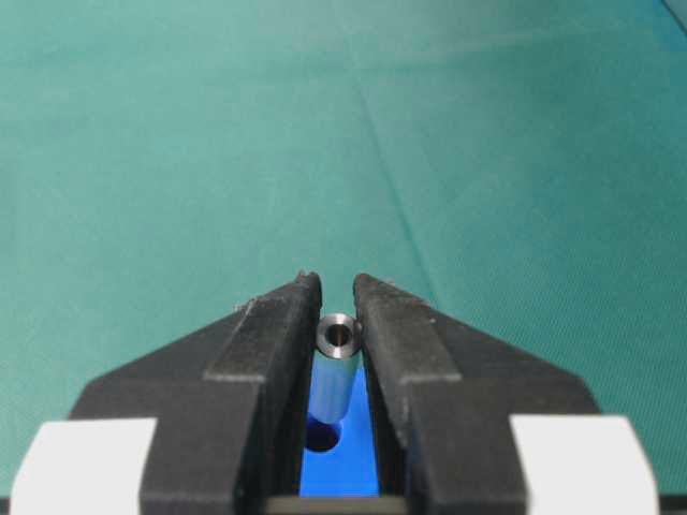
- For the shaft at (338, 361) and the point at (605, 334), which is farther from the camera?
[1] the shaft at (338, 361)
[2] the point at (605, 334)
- [2]
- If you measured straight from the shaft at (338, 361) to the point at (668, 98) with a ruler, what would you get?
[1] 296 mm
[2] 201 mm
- [1]
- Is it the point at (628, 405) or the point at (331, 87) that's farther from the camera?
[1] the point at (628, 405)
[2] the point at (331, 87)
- [2]
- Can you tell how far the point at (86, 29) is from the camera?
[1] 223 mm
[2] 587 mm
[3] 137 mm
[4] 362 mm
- [4]
